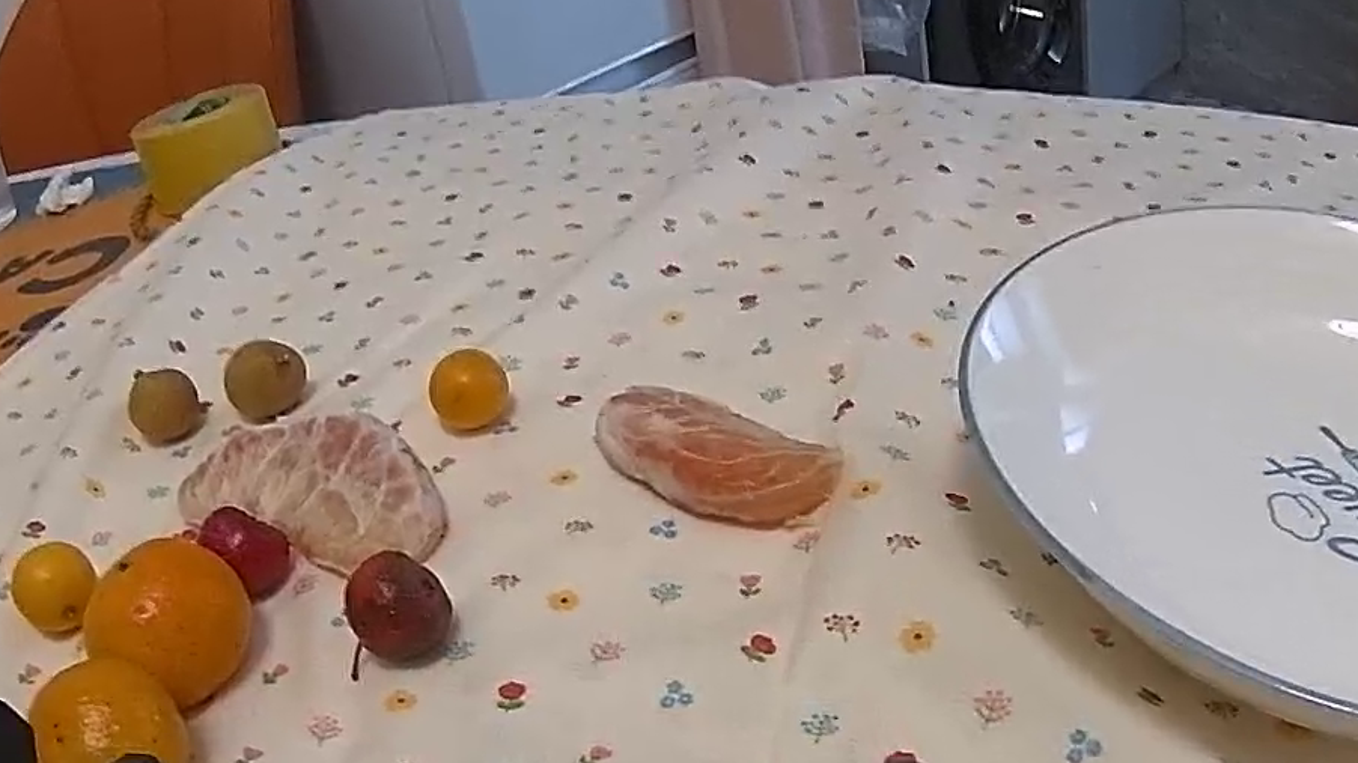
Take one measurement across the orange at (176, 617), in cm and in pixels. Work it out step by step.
Real size: about 4.0 cm
Edges: (103, 575), (244, 656)
Size in pixels = sqrt((244 - 103)^2 + (656 - 575)^2) = 163 px
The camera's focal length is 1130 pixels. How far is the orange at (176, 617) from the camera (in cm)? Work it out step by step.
Depth = focal length * real size / size in pixels = 1130 * 4.0 / 163 = 27.7 cm
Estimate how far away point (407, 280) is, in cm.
43.5
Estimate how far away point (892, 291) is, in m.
0.337
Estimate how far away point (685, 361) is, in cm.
34.8
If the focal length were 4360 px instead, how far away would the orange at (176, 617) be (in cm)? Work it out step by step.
Depth = focal length * real size / size in pixels = 4360 * 4.0 / 163 = 107.0 cm
